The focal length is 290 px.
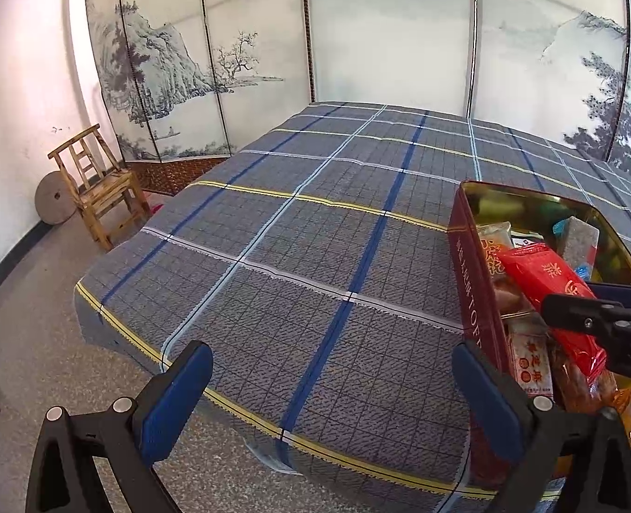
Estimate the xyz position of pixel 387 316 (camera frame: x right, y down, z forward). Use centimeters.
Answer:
(4.9, 4.1, 18.7)

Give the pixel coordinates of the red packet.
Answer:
(549,284)

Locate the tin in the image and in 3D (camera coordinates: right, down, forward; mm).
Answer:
(475, 284), at (100, 17, 159)

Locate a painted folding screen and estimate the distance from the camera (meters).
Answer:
(382, 37), 0.622 meters

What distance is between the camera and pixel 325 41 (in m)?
0.69

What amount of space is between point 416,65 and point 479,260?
0.75 metres

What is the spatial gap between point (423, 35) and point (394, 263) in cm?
74.1

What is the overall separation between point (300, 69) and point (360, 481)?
100.1cm

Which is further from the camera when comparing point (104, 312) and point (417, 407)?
point (104, 312)

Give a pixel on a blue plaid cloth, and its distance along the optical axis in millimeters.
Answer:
(289,246), 250 millimeters

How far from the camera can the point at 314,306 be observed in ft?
0.66

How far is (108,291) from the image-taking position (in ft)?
0.75

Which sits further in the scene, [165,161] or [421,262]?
[165,161]

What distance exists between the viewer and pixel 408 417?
0.443 feet

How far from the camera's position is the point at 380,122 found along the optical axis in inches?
20.17

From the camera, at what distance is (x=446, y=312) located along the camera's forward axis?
0.605ft

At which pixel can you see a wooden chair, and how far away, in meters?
(98, 186), 1.369 meters

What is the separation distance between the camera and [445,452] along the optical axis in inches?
4.56

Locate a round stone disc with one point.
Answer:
(54, 198)

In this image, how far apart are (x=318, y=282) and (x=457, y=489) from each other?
17.4cm

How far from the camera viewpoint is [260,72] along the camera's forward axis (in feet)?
2.86

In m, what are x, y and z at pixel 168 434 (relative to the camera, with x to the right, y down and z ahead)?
(-0.046, 0.053, 0.066)
